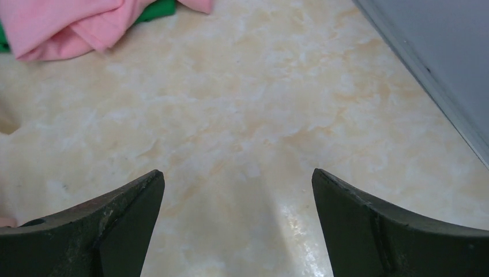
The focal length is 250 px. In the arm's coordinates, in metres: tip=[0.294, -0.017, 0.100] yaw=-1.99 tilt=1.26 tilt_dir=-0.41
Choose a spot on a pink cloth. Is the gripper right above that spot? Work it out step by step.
Pink cloth: pixel (63, 26)
Going straight down, the gripper lands at: (242, 199)
Gap right in the picture ≈ -0.183 m
Gap up in the picture ≈ 0.168 m
Picture right, in the arm's axes = (cos(yaw), sin(yaw)) = (cos(-1.99), sin(-1.99)) = (-0.407, -0.913)
Picture up, in the arm's axes = (-sin(yaw), cos(yaw)) = (0.913, -0.407)
Move = gap right * picture right + gap up * picture up = -0.183 * (-0.407, -0.913) + 0.168 * (0.913, -0.407) = (0.228, 0.099) m
Goal = tip + move = (0.294, -0.017) + (0.228, 0.099) = (0.522, 0.082) m
Length of the move = sqrt(0.228^2 + 0.099^2) = 0.249 m
Lined up (within 0.02 m)? 0.249 >= 0.02, so no
